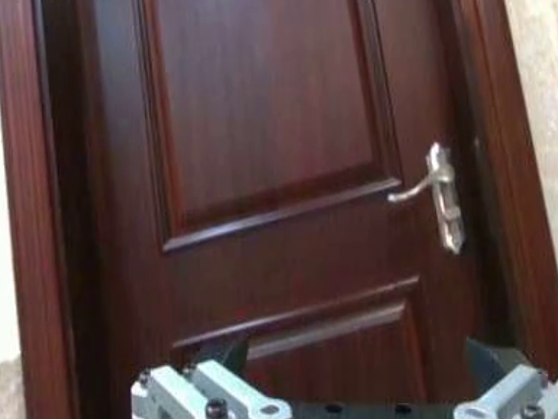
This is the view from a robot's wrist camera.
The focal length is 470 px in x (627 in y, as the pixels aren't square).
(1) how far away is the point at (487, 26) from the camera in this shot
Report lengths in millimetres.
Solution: 710
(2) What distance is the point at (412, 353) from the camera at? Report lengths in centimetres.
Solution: 79.7
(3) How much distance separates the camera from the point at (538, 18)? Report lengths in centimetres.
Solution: 70.7
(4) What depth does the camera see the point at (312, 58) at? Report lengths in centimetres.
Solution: 87.3
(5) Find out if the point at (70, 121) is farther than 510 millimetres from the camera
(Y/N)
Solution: Y
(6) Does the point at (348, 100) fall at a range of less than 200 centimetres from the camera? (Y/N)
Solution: Y
